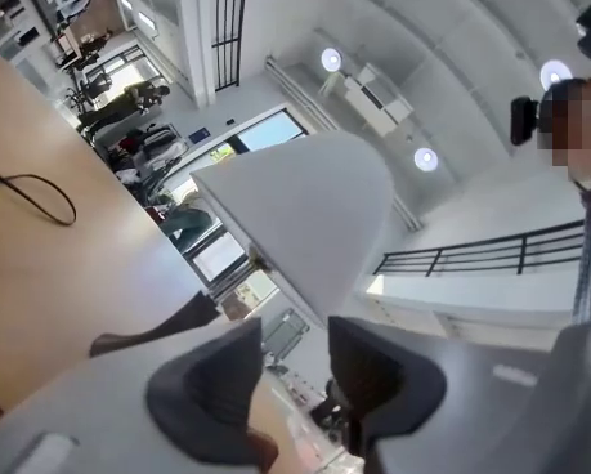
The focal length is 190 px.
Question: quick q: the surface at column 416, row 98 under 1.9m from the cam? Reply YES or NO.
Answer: NO

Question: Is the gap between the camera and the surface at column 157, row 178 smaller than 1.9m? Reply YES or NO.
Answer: NO

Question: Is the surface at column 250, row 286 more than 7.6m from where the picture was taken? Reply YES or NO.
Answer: NO

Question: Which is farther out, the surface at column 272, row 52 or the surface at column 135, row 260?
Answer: the surface at column 272, row 52

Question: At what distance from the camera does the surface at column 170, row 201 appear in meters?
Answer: 3.40m

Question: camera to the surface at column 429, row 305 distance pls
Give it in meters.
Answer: 2.28m

